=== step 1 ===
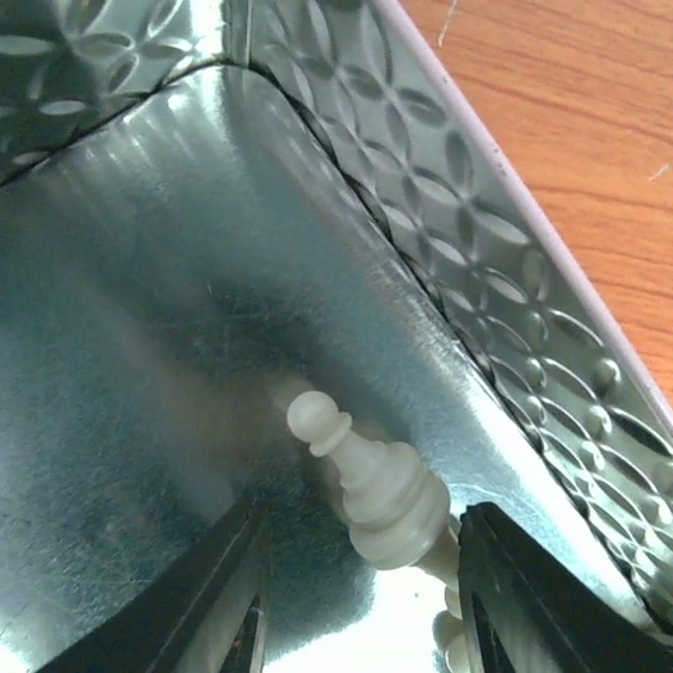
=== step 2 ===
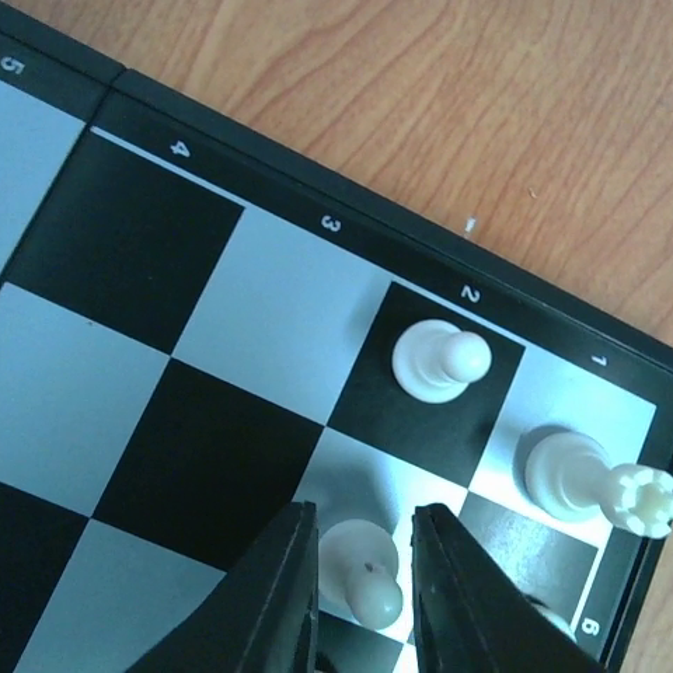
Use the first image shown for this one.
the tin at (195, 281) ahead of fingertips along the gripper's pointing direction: 1 inch
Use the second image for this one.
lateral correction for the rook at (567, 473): right
